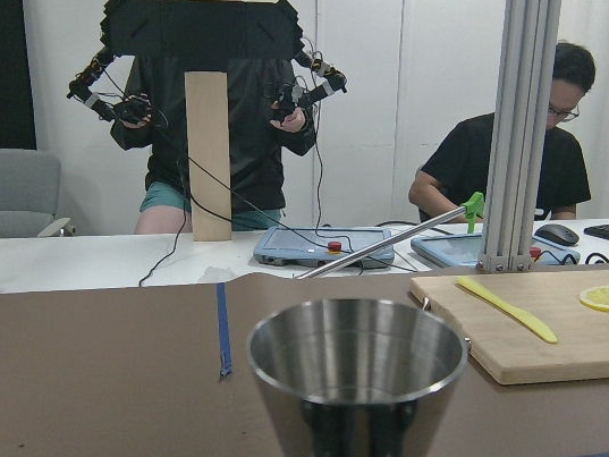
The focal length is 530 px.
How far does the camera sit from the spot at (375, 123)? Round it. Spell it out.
Two hundred sixty-four centimetres
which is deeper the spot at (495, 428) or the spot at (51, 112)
The spot at (51, 112)
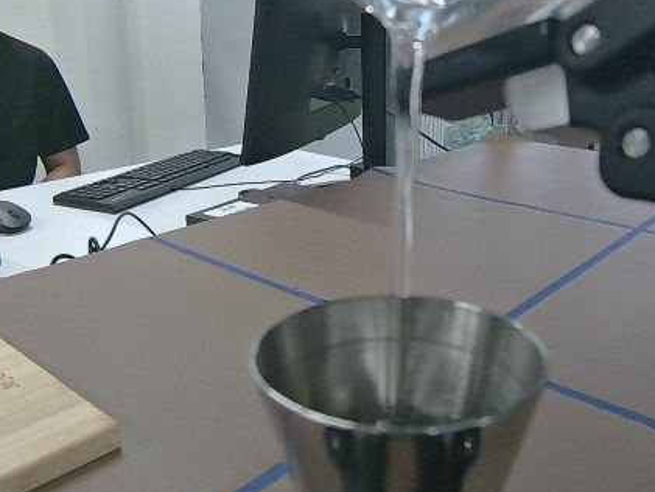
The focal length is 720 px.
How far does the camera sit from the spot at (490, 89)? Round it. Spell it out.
Fourteen centimetres
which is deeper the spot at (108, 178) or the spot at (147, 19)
The spot at (147, 19)
